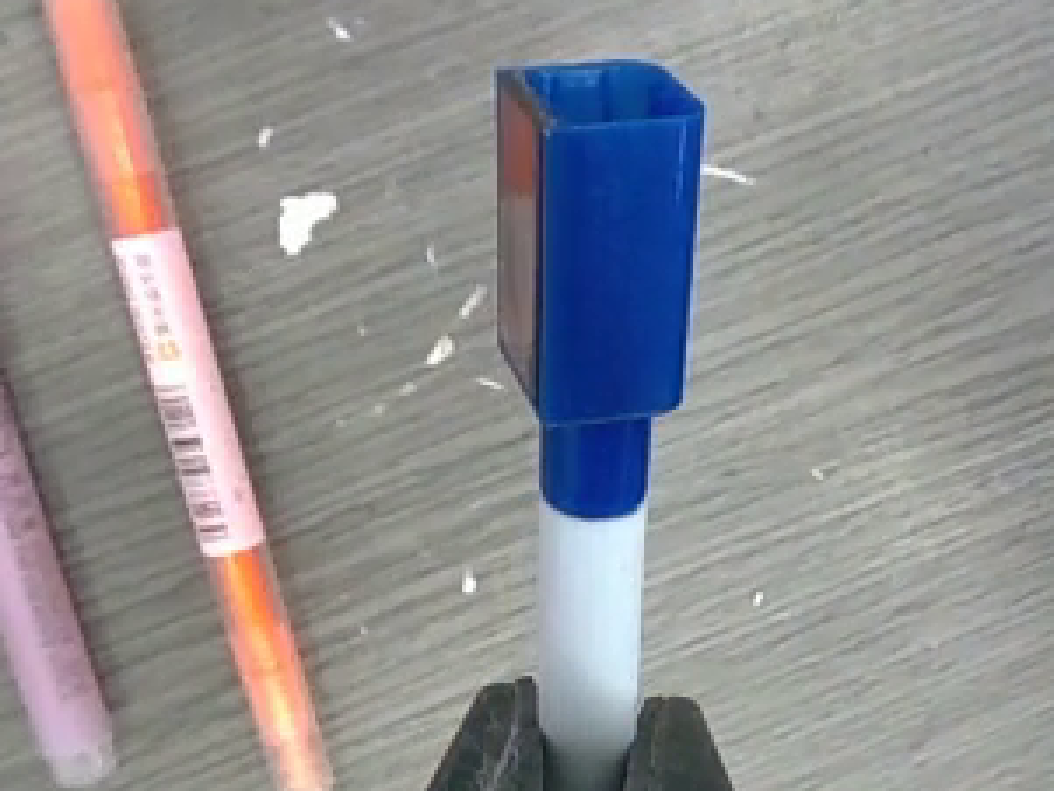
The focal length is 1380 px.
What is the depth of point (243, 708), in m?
0.23
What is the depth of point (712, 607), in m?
0.23
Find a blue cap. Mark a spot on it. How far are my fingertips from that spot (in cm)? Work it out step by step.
Where the fingertips would meet: at (569, 712), depth ≈ 14.9 cm
Blue cap: at (600, 145), depth ≈ 9.1 cm
Ahead = object depth - fingertip depth = 9.1 - 14.9 = -5.8 cm
Right of the fingertips ≈ 0.3 cm
Down from the fingertips ≈ -4.4 cm
Straight-line distance = sqrt(ahead^2 + right^2 + down^2) = sqrt((-5.8)^2 + 0.3^2 + (-4.4)^2) = 7.3 cm
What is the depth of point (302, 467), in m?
0.22
